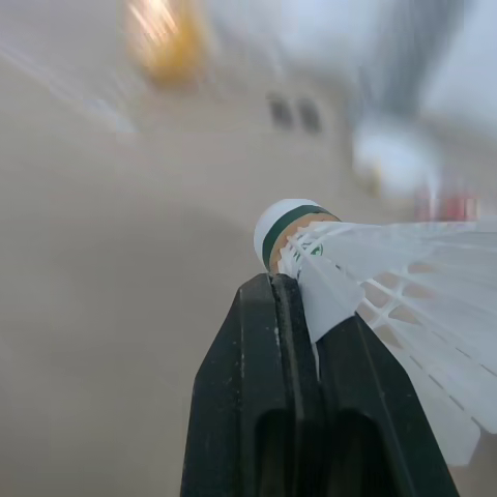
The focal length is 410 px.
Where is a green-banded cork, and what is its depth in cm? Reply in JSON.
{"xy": [291, 214], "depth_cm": 11.6}
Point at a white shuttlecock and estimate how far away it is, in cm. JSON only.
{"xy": [468, 300], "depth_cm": 10.7}
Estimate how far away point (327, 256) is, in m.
0.099
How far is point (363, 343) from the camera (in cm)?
6.6
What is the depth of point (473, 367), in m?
0.104
